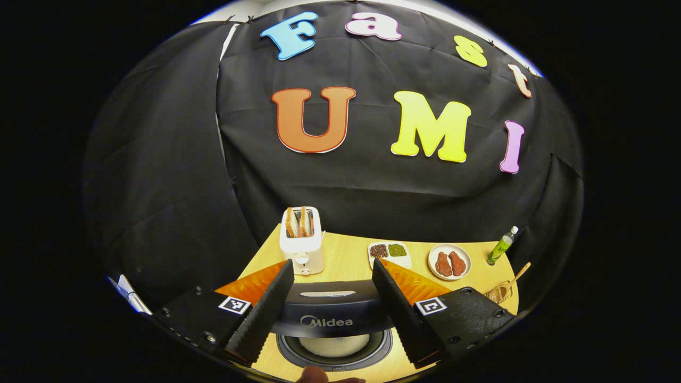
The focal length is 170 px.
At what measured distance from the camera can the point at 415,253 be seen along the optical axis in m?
0.541

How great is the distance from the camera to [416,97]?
18.73 inches

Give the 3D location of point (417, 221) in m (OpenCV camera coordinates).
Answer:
(0.352, 0.144, 0.690)

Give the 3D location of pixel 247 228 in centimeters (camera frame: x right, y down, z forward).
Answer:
(-49.1, 21.6, 80.0)

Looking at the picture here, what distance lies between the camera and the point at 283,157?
0.635 metres

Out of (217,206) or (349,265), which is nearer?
(349,265)

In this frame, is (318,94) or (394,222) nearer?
(318,94)

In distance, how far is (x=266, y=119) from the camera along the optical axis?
569mm

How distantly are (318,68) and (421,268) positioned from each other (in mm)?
894

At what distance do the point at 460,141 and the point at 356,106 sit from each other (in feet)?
1.425

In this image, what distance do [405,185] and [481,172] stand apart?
1.258ft

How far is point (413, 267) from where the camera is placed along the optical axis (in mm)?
482

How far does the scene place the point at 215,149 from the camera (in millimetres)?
567

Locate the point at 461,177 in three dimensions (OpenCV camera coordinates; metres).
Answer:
(0.515, -0.072, 0.577)

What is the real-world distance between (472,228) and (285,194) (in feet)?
3.161

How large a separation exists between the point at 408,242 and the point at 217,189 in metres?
0.849

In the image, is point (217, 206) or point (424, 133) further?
point (217, 206)

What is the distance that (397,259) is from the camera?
1.670ft

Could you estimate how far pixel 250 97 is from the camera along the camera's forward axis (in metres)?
0.519

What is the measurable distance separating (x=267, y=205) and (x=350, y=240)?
426mm

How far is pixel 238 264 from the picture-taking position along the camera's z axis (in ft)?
2.485
